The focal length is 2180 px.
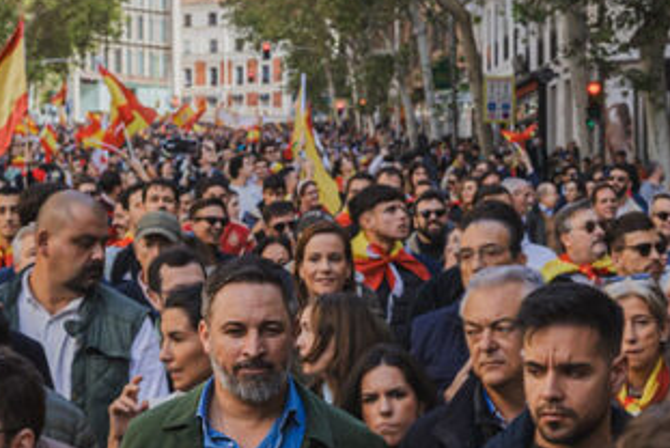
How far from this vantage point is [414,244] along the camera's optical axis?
13848 mm

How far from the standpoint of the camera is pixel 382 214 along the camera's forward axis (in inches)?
456

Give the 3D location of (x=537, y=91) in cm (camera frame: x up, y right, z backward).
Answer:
(396, 605, -6531)

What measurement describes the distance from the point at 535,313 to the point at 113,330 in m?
2.88

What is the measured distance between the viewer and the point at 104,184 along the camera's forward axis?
756 inches

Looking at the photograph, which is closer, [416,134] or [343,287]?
[343,287]

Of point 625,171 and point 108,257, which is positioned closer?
point 108,257

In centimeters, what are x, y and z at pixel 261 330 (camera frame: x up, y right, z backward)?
(-28, -20, -583)

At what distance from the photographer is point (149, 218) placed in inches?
434

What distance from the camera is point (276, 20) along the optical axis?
70.5 m

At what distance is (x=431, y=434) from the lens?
6248 mm

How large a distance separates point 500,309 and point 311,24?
216 feet

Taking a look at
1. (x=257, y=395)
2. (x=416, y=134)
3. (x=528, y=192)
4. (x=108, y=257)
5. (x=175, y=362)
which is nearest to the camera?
(x=257, y=395)

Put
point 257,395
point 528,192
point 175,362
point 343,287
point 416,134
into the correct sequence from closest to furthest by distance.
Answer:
1. point 257,395
2. point 175,362
3. point 343,287
4. point 528,192
5. point 416,134

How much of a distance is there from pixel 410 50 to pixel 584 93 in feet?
89.7

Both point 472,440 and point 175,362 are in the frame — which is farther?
point 175,362

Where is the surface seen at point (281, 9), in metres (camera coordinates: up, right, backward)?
(6.42, -1.61, -65.15)

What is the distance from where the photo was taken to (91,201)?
27.0ft

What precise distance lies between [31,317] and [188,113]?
2212 inches

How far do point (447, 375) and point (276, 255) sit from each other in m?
3.59

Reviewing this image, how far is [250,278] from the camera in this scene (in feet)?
19.7

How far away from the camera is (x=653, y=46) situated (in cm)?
3183

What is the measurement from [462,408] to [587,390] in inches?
41.8
